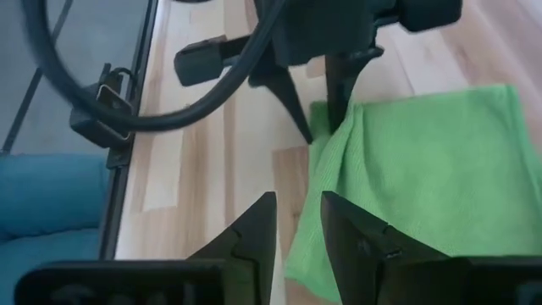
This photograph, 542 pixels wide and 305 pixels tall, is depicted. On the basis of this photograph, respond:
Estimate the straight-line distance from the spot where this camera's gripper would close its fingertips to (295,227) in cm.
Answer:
10.9

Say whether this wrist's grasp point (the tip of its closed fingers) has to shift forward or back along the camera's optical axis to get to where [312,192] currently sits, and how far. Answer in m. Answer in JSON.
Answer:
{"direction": "forward", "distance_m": 0.094}

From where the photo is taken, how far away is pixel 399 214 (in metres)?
0.192

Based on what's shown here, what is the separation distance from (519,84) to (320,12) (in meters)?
0.207

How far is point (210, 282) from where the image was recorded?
3.6 centimetres

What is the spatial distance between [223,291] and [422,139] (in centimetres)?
22.2

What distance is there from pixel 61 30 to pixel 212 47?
96.38 inches

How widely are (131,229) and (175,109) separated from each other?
12.6cm

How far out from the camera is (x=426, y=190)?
0.197 metres

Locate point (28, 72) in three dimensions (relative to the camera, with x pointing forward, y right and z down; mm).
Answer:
(1752, -1552, -523)

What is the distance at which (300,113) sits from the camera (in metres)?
0.217

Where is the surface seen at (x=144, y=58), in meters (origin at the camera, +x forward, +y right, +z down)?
(0.344, -0.158, -0.120)

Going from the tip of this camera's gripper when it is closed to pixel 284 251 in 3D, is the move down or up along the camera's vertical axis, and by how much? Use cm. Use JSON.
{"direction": "down", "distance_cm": 5.4}

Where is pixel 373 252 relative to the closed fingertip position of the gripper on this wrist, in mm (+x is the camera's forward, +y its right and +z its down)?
(-46, 13, 4)

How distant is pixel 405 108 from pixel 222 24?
0.785ft

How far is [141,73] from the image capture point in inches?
13.05

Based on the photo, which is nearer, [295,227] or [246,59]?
[246,59]

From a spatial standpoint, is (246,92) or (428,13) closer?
(428,13)

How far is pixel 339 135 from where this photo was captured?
0.717ft

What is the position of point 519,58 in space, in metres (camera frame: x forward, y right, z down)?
(0.239, 0.217, -0.084)

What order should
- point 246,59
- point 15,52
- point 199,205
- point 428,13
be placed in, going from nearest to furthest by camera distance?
point 246,59 < point 428,13 < point 199,205 < point 15,52

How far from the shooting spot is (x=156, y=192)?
0.822ft

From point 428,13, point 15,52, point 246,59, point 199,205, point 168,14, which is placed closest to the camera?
point 246,59

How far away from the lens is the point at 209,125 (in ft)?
0.898

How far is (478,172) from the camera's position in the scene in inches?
7.83

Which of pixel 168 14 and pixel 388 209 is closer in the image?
pixel 388 209
